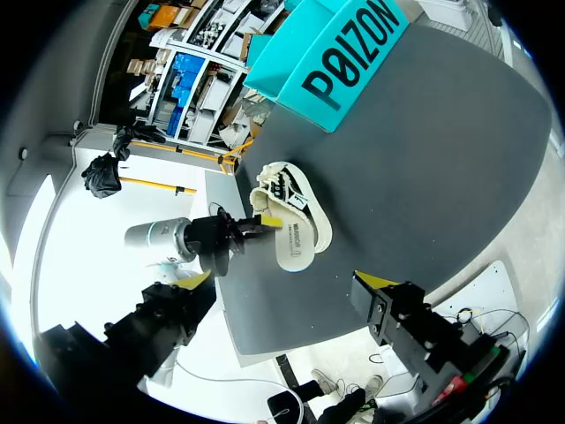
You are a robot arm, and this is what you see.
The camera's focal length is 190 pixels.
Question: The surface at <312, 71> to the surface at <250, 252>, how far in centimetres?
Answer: I'd say 52.5 cm.

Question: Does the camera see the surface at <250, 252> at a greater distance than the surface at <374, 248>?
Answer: yes

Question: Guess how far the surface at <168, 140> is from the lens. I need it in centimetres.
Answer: About 198.7 cm from the camera.

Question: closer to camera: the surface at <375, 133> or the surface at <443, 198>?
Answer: It looks like the surface at <443, 198> is nearer.

